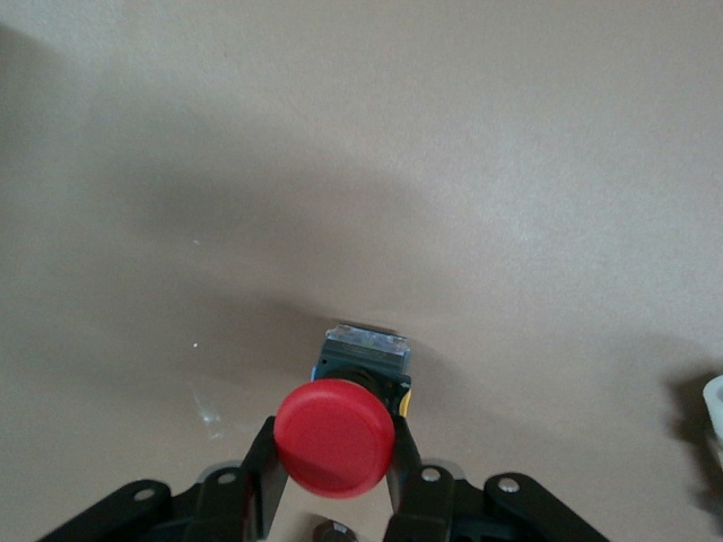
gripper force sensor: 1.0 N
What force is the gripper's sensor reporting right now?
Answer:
The gripper force sensor reads 1.0 N.
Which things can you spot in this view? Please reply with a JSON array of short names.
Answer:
["red round push button with a dark body", "black gripper fingers", "plain beige-grey surface", "partly visible white object"]
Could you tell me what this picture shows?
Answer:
A black gripper reaches toward a red push button with a dark body over a plain beige-grey surface, with part of a white object at the right edge.
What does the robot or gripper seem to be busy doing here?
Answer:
Grasping or handling a push button
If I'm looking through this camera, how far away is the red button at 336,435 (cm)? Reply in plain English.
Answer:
Maybe 13.4 cm.
